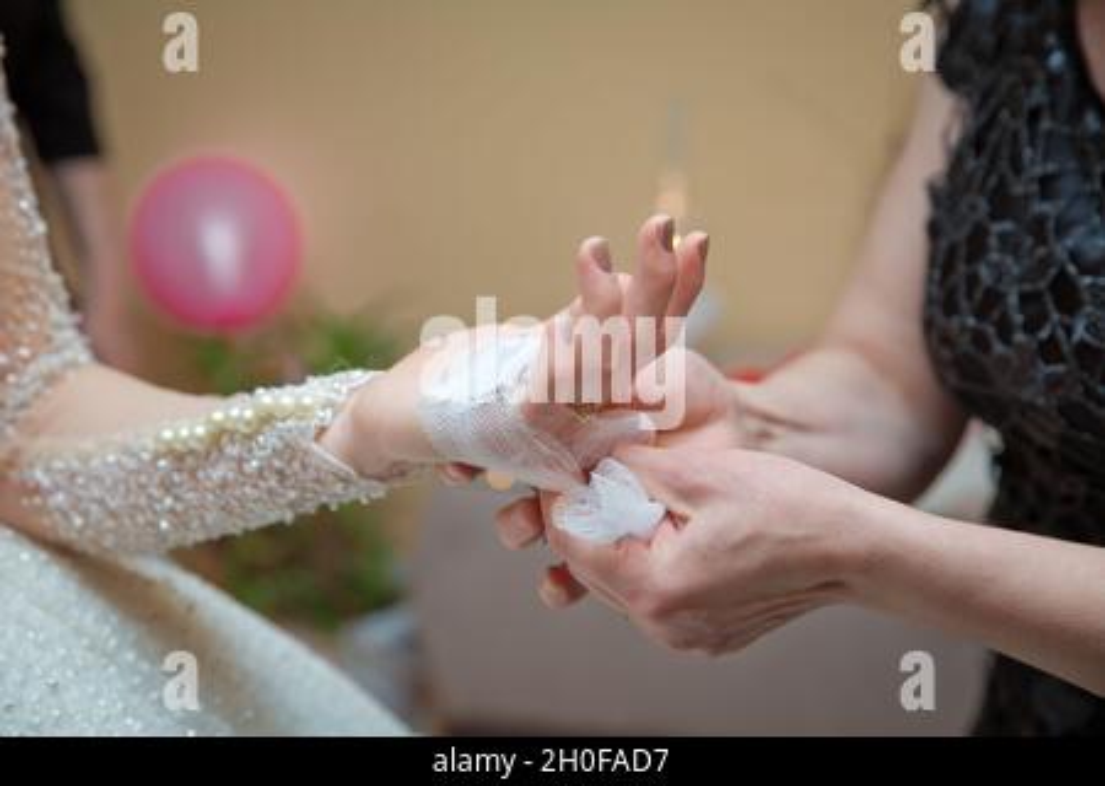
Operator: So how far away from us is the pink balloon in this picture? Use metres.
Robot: 2.54
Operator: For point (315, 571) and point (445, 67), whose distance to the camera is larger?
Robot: point (315, 571)
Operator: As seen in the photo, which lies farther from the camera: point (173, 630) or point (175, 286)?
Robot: point (175, 286)
